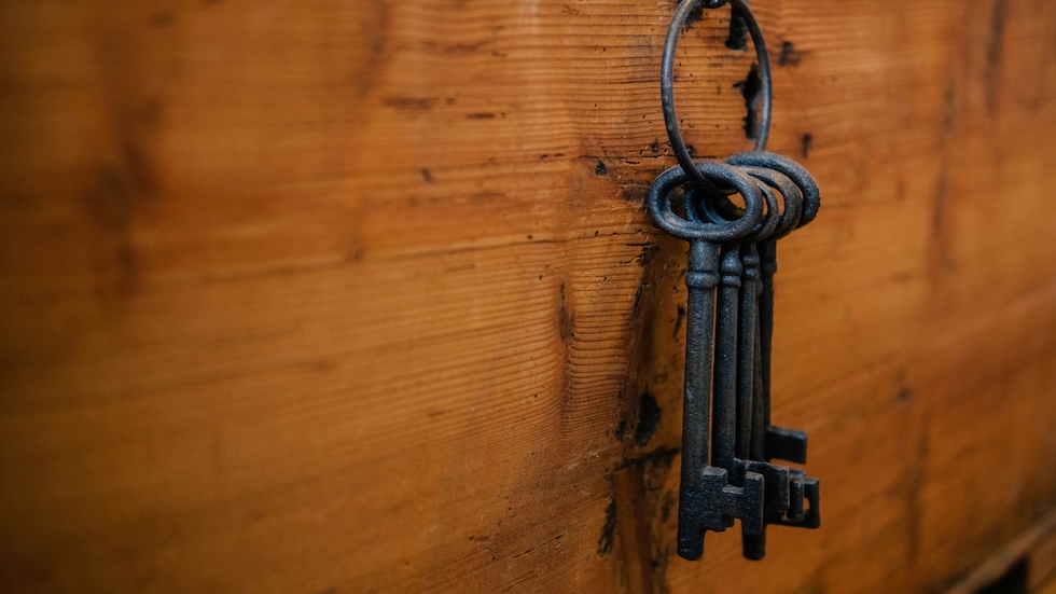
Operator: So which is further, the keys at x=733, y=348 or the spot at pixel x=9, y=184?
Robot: The keys at x=733, y=348
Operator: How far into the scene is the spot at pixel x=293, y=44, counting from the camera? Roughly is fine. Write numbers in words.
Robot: Thirty-five centimetres
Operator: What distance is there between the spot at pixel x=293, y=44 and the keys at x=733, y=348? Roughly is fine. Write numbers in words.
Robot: Seventeen centimetres
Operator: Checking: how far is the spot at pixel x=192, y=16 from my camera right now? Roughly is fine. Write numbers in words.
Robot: Thirty-four centimetres
